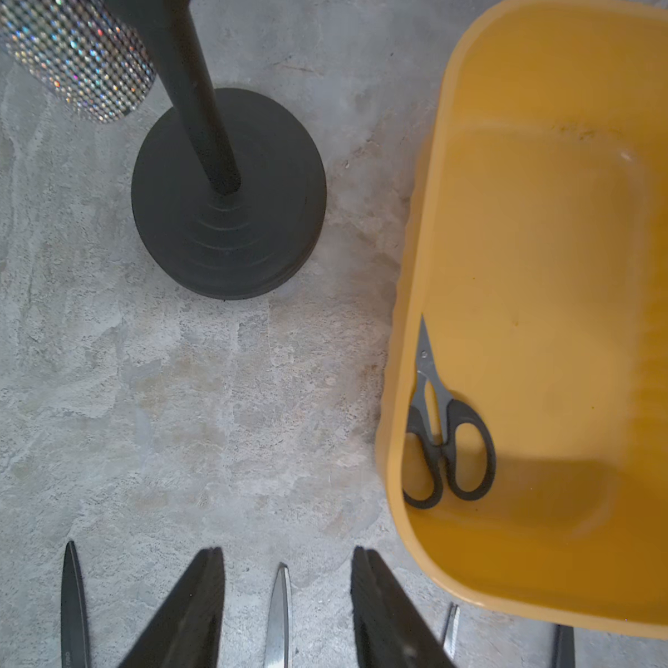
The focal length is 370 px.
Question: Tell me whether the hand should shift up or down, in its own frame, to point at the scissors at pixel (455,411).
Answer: Down.

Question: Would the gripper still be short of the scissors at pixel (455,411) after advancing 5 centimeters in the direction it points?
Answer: Yep.

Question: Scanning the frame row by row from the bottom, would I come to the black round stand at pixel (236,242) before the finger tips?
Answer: Nope.

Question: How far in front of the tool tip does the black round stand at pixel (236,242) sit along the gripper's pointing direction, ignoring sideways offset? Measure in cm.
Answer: 13.9 centimeters.

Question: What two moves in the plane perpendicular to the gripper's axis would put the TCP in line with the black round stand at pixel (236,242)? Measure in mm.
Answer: Left 32 millimeters; up 42 millimeters.

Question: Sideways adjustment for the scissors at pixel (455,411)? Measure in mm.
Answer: Right 89 millimeters.

